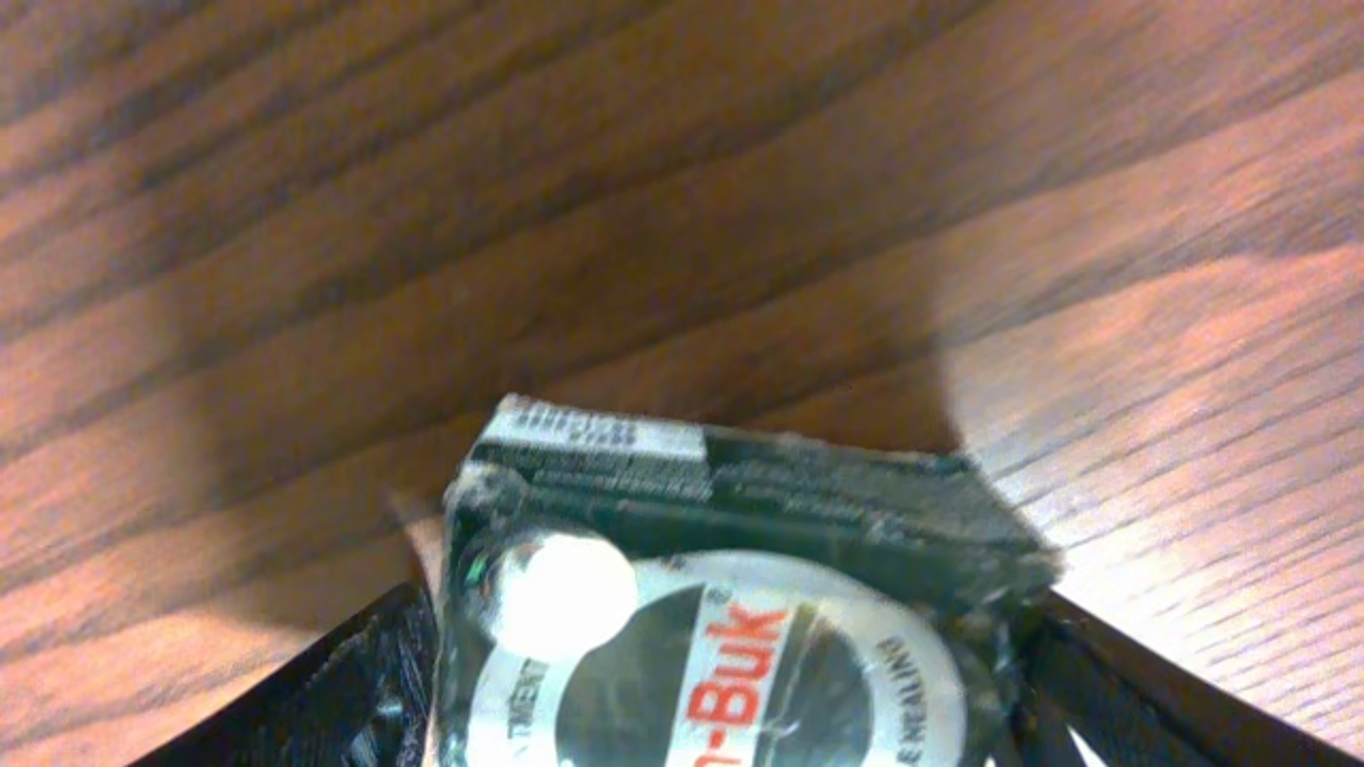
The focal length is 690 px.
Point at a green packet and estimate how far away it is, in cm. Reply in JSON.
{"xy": [736, 597], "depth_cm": 6.8}
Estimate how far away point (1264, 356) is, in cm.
9.0
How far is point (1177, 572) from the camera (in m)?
0.100
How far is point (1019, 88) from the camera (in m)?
0.078
